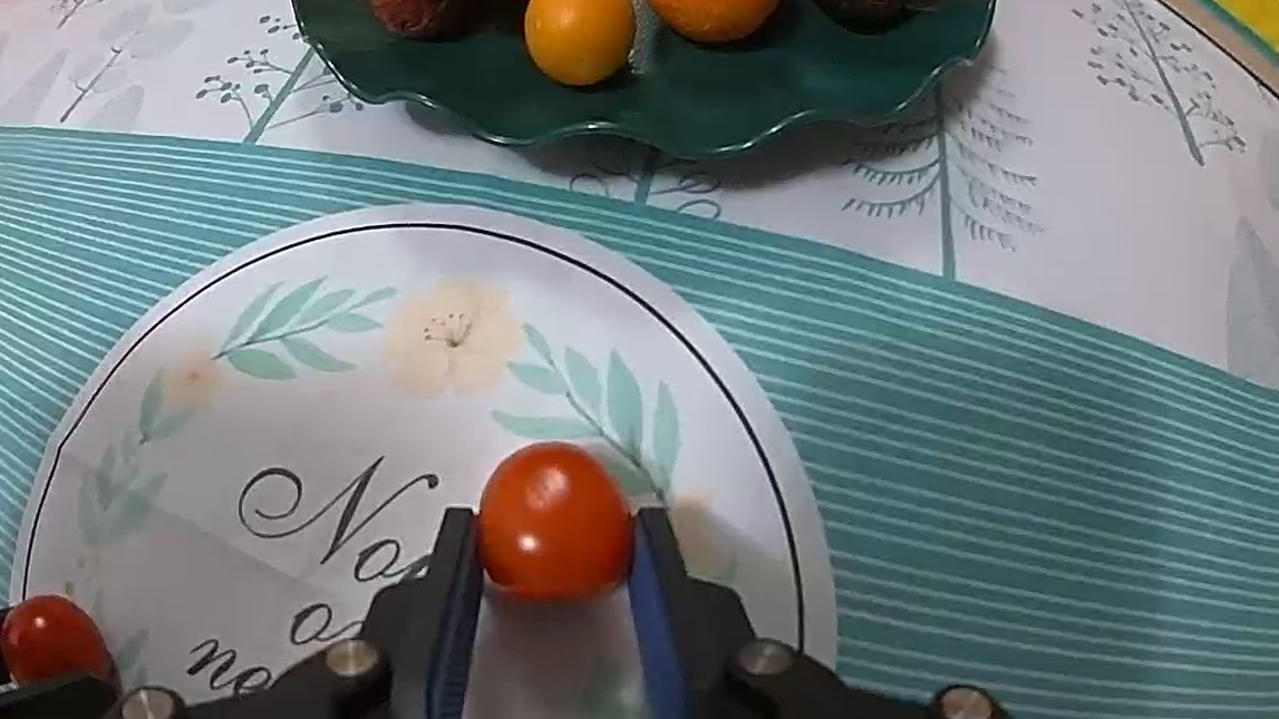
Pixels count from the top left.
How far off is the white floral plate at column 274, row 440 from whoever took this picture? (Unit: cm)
It's about 14.9 centimeters away.
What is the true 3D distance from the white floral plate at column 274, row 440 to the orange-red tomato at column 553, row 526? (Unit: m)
Best guess: 0.076 meters.
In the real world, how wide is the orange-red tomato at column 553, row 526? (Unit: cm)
Probably around 2.7 centimeters.
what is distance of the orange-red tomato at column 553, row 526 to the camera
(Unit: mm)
Looks like 111 millimeters.
